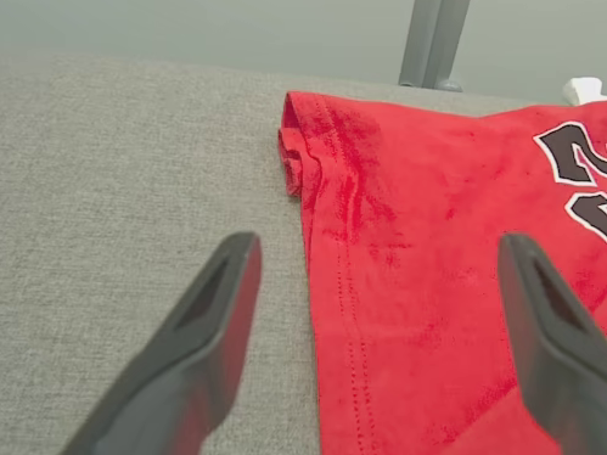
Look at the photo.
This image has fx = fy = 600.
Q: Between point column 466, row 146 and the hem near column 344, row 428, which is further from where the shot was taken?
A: Point column 466, row 146 is further away.
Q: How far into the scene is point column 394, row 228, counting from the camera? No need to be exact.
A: Around 0.26 meters.
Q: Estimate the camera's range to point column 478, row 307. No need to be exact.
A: Maybe 0.24 meters.
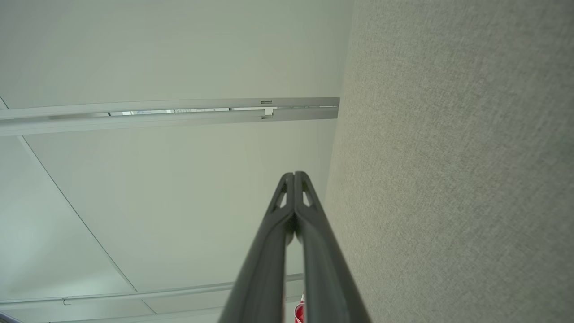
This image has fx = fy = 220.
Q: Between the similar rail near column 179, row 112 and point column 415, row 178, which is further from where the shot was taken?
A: The similar rail near column 179, row 112 is further away.
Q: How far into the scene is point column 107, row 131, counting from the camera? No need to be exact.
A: Around 0.62 meters.
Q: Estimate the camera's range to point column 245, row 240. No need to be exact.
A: Maybe 0.95 meters.
